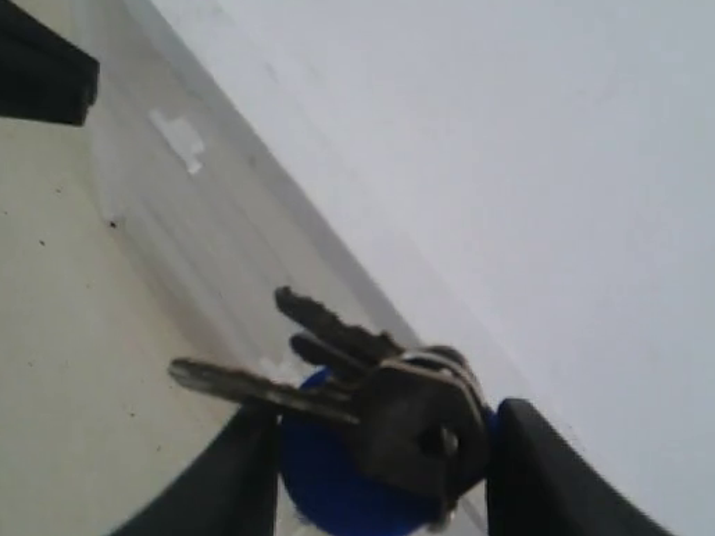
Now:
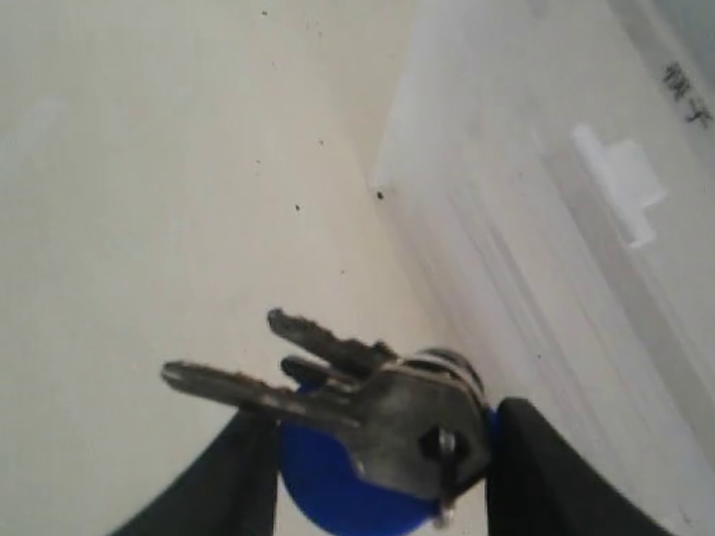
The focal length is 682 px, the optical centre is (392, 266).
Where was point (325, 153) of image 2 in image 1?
[61, 198]
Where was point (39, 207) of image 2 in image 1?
out of view
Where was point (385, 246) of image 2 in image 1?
[119, 259]
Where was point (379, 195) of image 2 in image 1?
[112, 224]
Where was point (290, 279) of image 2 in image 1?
[41, 294]
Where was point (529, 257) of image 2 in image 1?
[184, 216]
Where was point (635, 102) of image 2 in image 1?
[165, 89]
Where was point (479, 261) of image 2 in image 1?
[172, 240]
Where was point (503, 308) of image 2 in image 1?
[194, 269]
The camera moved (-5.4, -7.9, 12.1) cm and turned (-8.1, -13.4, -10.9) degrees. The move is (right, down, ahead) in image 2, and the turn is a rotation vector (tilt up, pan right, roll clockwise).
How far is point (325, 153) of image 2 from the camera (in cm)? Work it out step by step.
Same point in image 1: (61, 198)
Lens distortion: small
With the camera's turn undone = (61, 198) rotated by (8.1, 13.4, 10.9) degrees = (260, 64)
Parallax in y = 64 - 153 = -89 px
Pixels from centre = 64 - 266 = -202 px
Depth = (focal length · move down - pixels from centre · move ahead) / parallax = (682 · (-7.9) - (-202) · 12.1) / (-89) = (-5387.8 - (-2444.2)) / (-89) = -2943.6 / (-89) = 33.1 cm
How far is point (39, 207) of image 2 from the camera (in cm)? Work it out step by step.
Same point in image 1: out of view, so can't triangulate
Estimated depth ≈ 30.9 cm
